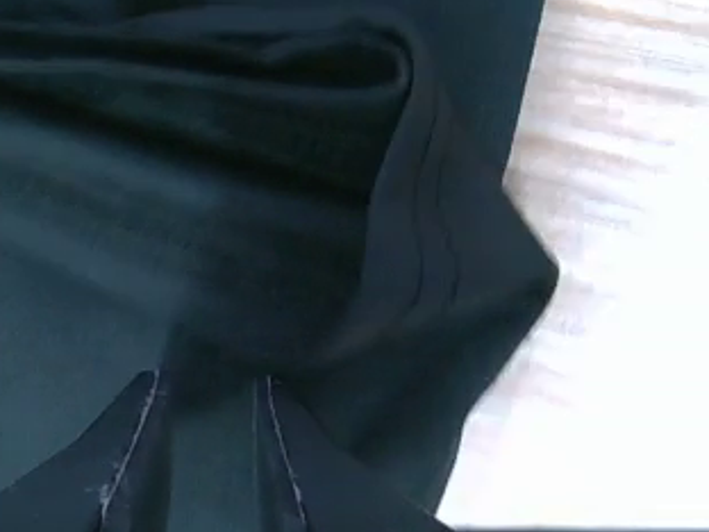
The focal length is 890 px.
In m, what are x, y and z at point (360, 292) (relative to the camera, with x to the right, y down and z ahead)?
(0.001, 0.005, 0.157)

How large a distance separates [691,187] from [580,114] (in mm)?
22

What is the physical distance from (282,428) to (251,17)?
75 mm

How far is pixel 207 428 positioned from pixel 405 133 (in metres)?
0.067

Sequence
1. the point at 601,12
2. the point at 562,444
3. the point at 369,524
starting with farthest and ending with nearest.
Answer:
the point at 562,444, the point at 601,12, the point at 369,524

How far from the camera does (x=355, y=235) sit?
0.158 m

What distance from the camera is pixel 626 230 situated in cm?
16.1

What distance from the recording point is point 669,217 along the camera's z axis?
0.523 feet

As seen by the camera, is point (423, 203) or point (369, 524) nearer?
point (369, 524)

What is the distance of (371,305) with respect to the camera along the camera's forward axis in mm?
157

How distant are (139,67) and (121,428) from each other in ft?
0.232

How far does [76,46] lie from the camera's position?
156mm

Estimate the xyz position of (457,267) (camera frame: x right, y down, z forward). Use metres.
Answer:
(0.017, 0.000, 0.156)

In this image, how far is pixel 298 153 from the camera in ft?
0.511

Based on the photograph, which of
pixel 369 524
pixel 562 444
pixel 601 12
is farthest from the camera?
pixel 562 444

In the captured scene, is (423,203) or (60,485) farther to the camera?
(423,203)

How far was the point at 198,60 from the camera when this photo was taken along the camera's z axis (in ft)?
0.505

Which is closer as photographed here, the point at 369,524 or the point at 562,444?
the point at 369,524

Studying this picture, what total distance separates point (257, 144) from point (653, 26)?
0.067 m

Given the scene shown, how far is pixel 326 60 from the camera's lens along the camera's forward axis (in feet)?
0.497

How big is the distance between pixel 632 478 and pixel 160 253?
97mm

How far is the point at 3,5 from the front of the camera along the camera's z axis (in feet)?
0.524

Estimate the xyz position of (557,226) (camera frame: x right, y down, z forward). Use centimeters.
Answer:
(3.5, -0.7, 16.3)
